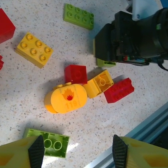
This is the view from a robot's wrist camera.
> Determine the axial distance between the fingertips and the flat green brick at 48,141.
Looks like 9.7 cm.
